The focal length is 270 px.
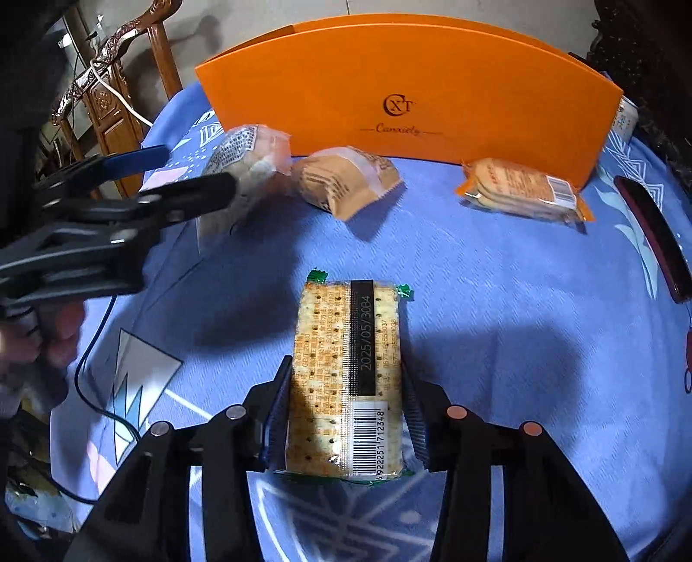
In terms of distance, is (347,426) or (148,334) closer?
(347,426)

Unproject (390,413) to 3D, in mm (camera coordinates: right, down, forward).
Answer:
(17, 49, 100)

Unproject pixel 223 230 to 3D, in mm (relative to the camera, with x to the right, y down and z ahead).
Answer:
(-86, -44, 166)

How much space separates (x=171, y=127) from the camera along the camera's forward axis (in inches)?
13.34

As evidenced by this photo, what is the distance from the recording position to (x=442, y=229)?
162 mm

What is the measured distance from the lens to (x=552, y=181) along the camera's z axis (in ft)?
0.46

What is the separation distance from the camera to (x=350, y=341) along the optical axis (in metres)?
0.12

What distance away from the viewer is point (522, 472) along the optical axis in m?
0.05

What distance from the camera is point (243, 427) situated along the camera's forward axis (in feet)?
0.23

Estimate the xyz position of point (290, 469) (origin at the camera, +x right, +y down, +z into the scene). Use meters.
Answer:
(-0.023, 0.071, 0.089)

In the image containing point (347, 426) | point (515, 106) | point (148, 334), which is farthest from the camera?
point (148, 334)

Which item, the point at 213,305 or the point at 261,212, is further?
the point at 261,212

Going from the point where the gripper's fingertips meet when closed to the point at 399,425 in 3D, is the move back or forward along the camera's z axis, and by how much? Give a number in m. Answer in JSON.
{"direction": "back", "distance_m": 0.032}

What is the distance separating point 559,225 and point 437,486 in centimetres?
19.3

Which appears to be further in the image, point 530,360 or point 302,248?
point 302,248

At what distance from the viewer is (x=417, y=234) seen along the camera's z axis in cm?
16.2

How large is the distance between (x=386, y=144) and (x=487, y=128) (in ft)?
0.27

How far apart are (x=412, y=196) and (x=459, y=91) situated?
0.287 feet

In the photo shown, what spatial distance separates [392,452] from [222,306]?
0.13m

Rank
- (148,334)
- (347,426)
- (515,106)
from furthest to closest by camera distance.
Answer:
(148,334) > (515,106) > (347,426)

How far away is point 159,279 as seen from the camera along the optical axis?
18.2cm

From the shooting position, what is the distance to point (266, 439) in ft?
0.22

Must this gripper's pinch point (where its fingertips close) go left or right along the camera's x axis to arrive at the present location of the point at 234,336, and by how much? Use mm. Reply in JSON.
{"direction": "left", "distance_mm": 69}

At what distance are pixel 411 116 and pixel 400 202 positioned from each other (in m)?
0.07

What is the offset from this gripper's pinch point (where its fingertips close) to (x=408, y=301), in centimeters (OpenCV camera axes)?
(3.2, -3.2, 1.3)

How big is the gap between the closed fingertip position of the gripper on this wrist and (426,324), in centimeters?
4.5

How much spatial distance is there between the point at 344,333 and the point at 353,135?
0.531ft
